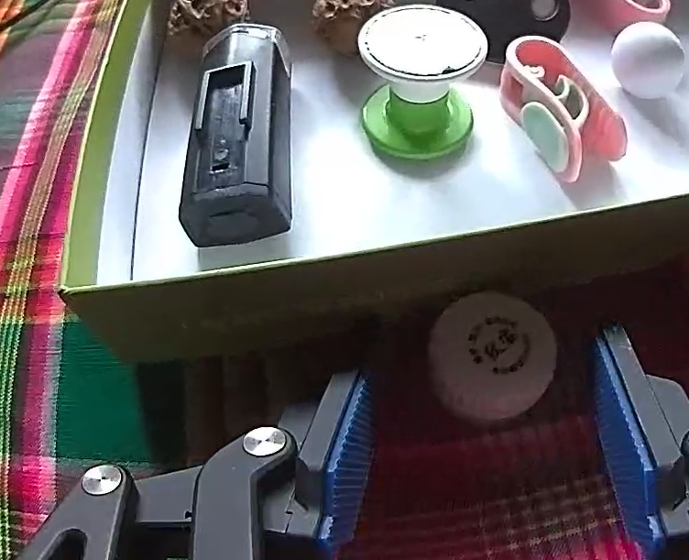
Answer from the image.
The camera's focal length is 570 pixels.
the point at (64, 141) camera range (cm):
17.2
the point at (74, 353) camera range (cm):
13.7
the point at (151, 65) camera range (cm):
17.7
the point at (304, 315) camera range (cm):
12.1
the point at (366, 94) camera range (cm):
17.0
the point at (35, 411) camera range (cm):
13.0
